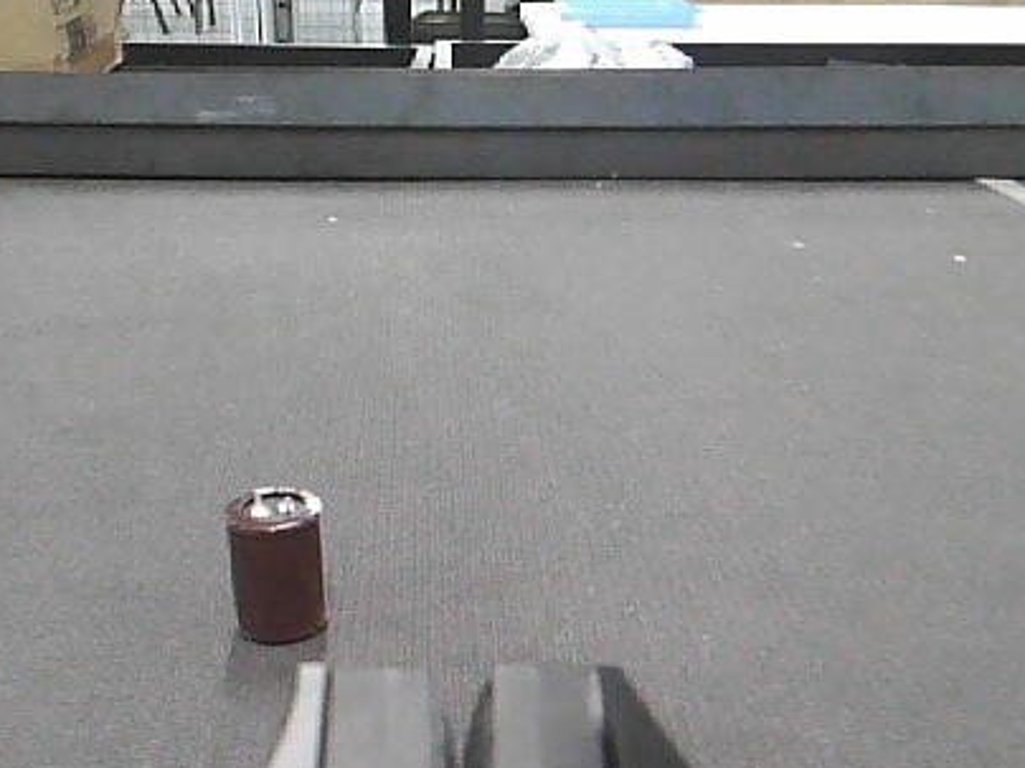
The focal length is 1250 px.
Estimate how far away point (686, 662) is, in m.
0.387
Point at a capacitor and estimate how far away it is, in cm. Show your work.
Position in the image: (277, 563)
Edge pixels: (272, 487), (281, 644)
Size in the image = √((281 − 272)² + (644 − 487)²) = 157 px
Real size ≈ 5.0 cm
Depth = focal length × real size ÷ size in the image = 1250 × 5.0 ÷ 157 = 39.8 cm
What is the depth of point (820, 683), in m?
0.378
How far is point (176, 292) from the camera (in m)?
0.708
